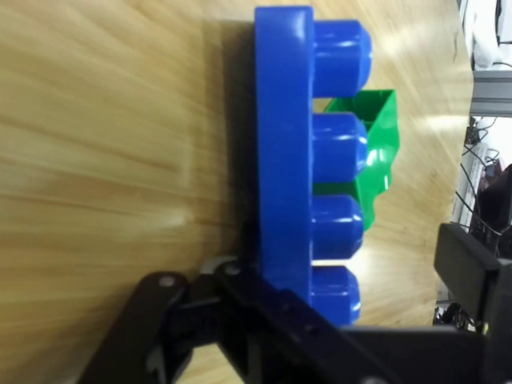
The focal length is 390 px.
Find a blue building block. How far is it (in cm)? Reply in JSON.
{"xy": [313, 54], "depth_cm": 11.9}
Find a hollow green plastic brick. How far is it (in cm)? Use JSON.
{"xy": [373, 103], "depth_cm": 20.6}
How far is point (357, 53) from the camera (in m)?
0.122
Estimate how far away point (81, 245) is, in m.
0.098
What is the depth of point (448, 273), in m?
0.155
